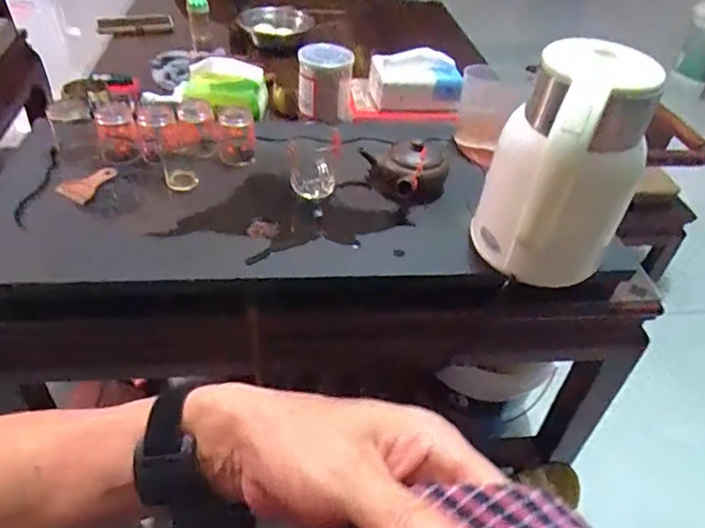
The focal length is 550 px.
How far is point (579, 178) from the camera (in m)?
0.53
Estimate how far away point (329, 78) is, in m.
0.86
